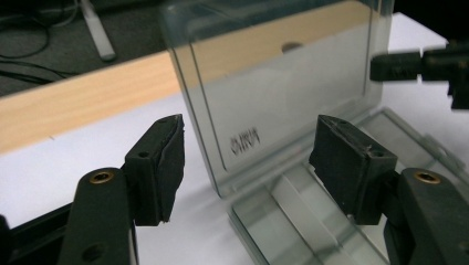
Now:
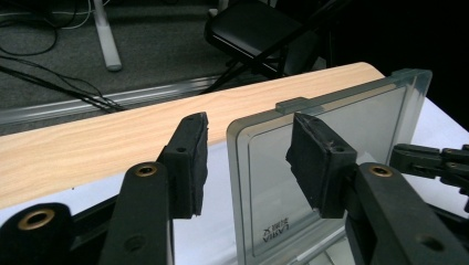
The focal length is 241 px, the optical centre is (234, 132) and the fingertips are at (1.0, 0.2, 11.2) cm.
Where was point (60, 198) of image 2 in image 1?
[41, 150]
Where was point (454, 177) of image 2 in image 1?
[435, 71]
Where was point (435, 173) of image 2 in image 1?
[415, 73]
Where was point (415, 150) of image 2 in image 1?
[392, 55]
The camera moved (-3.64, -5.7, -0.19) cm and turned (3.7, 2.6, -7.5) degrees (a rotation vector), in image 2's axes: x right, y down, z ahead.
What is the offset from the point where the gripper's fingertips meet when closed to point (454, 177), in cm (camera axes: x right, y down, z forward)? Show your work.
Match in image 1: (435, 71)
Lens distortion: small
Corrected for the turn = (435, 71) rotated by (-3.7, -2.6, 7.5) degrees = (420, 114)
Shift in y = 114 − 177 = -63 px
Pixels from centre = 114 − 132 = -18 px
Depth = (focal length × move down − pixels from centre × move ahead) / shift = (241 × (-5.7) − (-18) × (-0.19)) / (-63) = (-1373.7 − 3.42) / (-63) = -1377.12 / (-63) = 21.9 cm
Right of the camera ≈ 20.2 cm
Down from the camera ≈ 4.1 cm
Offset = (right, down, depth) − fingertips = (20.2, 4.1, 21.9) − (1.0, 0.2, 11.2) = (19.2, 3.9, 10.7) cm
Would the fingertips close on that exact spot? no
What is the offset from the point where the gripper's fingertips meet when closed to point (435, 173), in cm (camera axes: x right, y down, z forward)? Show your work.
Match in image 1: (415, 73)
Lens distortion: small
Corrected for the turn = (415, 73) rotated by (-3.7, -2.6, 7.5) degrees = (402, 113)
Shift in y = 113 − 173 = -60 px
Pixels from centre = 113 − 132 = -19 px
Depth = (focal length × move down − pixels from centre × move ahead) / shift = (241 × (-5.7) − (-19) × (-0.19)) / (-60) = (-1373.7 − 3.61) / (-60) = -1377.31 / (-60) = 23.0 cm
Right of the camera ≈ 19.4 cm
Down from the camera ≈ 4.0 cm
Offset = (right, down, depth) − fingertips = (19.4, 4.0, 23.0) − (1.0, 0.2, 11.2) = (18.4, 3.8, 11.8) cm
Would the fingertips close on that exact spot? no
